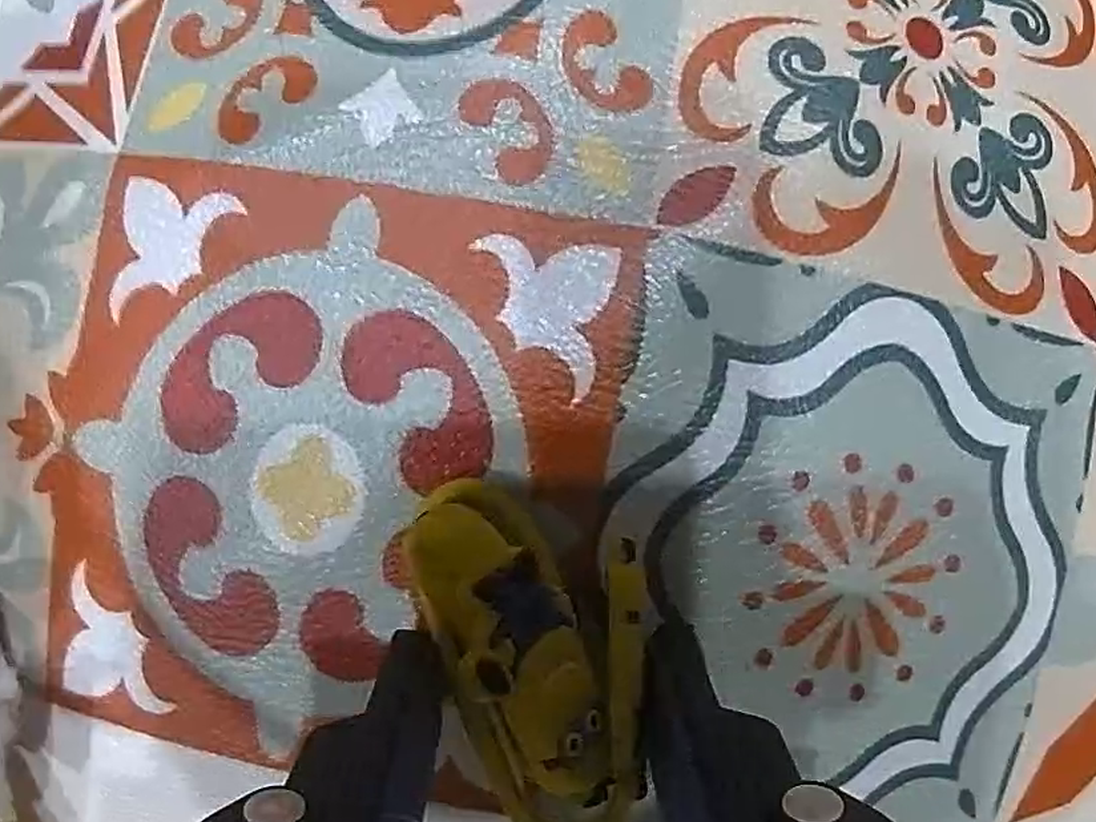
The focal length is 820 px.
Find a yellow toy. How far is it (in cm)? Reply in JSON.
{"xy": [549, 709], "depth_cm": 10.4}
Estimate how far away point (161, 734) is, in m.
0.128
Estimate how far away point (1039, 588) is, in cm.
13.2
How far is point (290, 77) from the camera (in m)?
0.125
